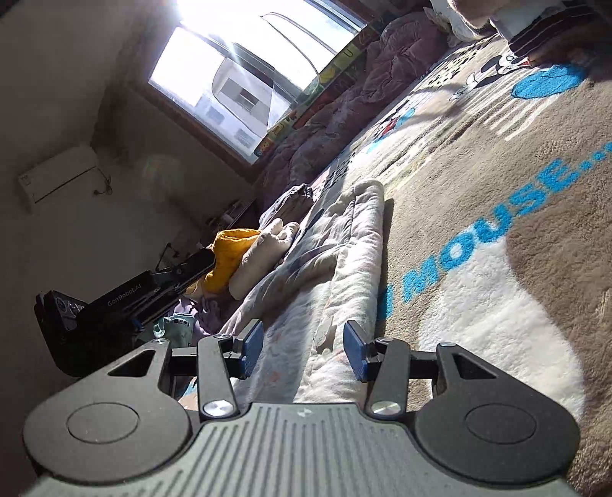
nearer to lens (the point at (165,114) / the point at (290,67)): the point at (290,67)
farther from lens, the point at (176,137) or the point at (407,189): the point at (176,137)
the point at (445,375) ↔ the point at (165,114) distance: 2.6 meters
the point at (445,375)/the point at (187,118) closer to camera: the point at (445,375)
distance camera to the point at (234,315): 0.5 meters
